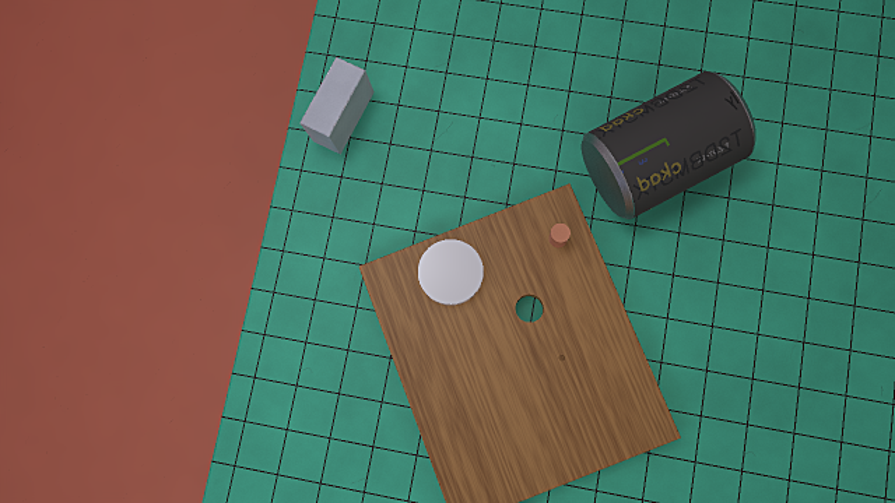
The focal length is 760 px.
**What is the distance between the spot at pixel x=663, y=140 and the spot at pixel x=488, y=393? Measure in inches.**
Approximately 9 inches

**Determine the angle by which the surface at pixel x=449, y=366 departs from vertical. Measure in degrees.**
Approximately 90 deg

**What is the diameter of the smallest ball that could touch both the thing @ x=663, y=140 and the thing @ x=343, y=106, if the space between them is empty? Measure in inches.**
Approximately 7 inches

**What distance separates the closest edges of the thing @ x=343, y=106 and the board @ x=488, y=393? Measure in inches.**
Approximately 4 inches

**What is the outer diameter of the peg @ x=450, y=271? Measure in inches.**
Approximately 2 inches

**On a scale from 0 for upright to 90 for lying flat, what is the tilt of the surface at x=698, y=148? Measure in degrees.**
Approximately 59 deg

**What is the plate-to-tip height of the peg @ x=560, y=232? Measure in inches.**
Approximately 1 inch

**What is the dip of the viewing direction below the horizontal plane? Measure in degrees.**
Approximately 79 deg

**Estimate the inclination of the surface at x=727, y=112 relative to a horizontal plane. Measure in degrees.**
Approximately 9 deg

